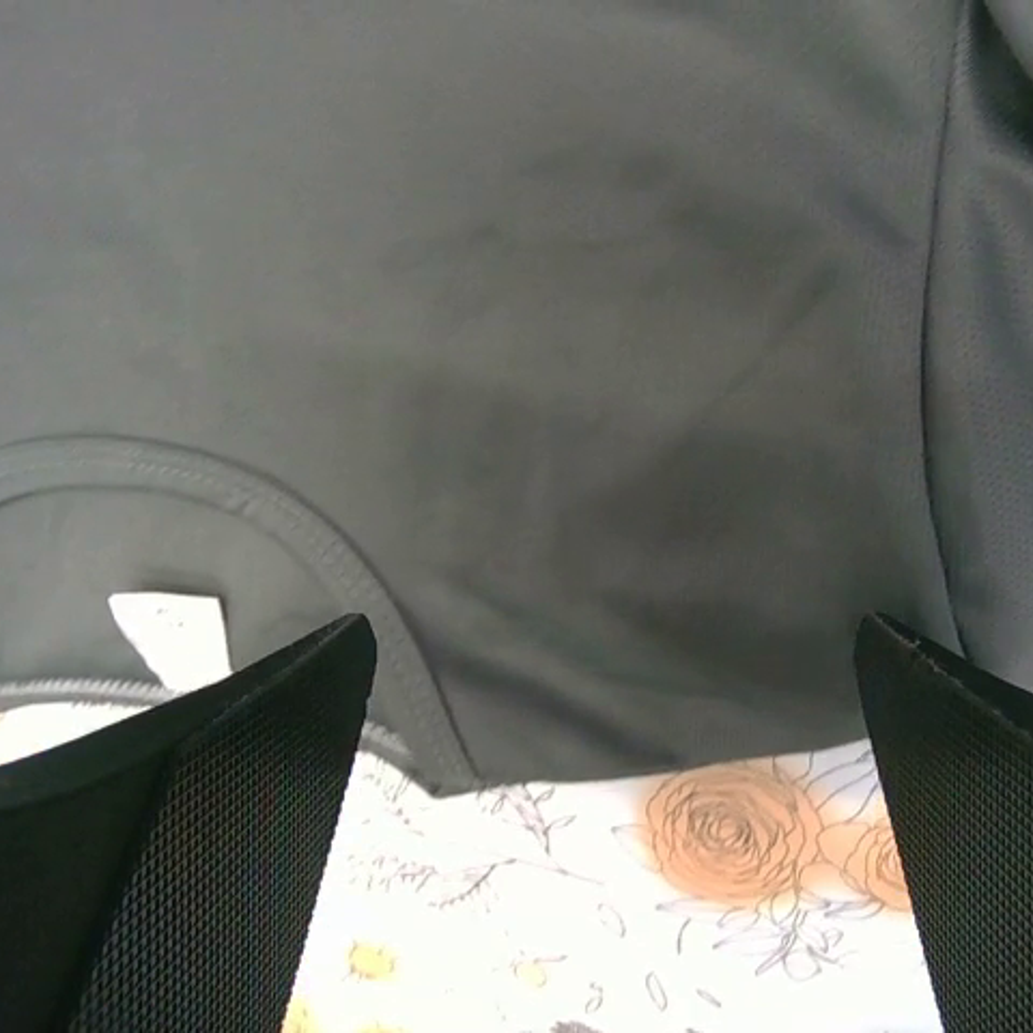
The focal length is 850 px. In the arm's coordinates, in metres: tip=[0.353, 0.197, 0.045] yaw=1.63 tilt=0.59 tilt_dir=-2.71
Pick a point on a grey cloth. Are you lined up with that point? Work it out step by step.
Grey cloth: pixel (685, 338)
Spot straight below the gripper: (648, 572)
Gap right in the picture ~ 0.006 m
Gap up in the picture ~ 0.048 m
Picture right, in the arm's axes = (cos(yaw), sin(yaw)) = (cos(1.63), sin(1.63)) = (-0.059, 0.998)
Picture up, in the arm's axes = (-sin(yaw), cos(yaw)) = (-0.998, -0.059)
Move = gap right * picture right + gap up * picture up = 0.006 * (-0.059, 0.998) + 0.048 * (-0.998, -0.059) = (-0.048, 0.003) m
Goal = tip + move = (0.353, 0.197) + (-0.048, 0.003) = (0.305, 0.200) m
Length of the move = sqrt((-0.048)**2 + 0.003**2) = 0.048 m
Lined up (within 0.02 m)? 0.048 >= 0.02, so no
